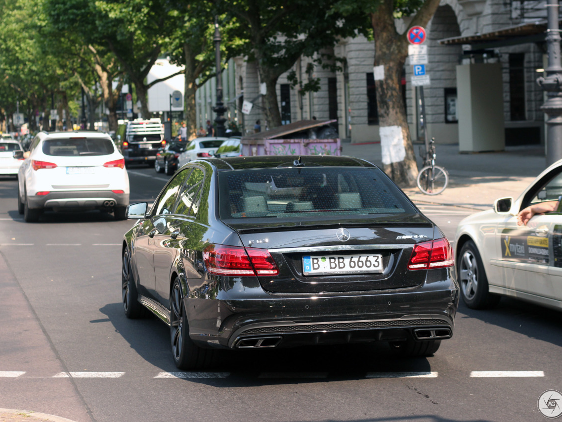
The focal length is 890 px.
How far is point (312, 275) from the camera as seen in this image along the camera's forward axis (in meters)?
5.34

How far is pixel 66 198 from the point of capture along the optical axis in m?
16.4

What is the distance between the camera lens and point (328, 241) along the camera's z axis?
210 inches

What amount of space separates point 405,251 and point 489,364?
1.20 m

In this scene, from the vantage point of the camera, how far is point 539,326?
733 cm

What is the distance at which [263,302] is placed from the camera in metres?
5.26

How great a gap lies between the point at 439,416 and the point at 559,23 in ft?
69.0

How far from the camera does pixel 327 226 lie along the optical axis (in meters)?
5.39

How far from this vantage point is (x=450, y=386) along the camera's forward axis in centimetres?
552

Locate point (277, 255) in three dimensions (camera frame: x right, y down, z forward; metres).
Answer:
(-0.02, 0.26, 5.28)

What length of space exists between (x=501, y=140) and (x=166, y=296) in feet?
86.8

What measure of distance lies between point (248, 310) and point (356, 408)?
847mm

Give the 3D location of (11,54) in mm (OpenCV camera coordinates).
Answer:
(-19479, -11296, 64918)

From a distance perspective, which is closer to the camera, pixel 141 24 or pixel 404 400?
pixel 404 400

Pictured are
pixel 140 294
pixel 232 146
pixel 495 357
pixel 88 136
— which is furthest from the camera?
pixel 232 146

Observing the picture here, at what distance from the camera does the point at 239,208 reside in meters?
5.69

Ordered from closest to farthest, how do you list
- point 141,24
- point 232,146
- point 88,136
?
point 88,136 < point 232,146 < point 141,24

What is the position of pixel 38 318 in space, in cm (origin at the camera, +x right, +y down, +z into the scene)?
(-216, 96, 801)

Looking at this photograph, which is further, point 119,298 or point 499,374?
point 119,298

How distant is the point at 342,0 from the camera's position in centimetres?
2047

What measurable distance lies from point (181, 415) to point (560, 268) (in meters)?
3.24

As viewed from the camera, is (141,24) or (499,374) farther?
(141,24)

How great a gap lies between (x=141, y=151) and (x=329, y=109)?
720 inches
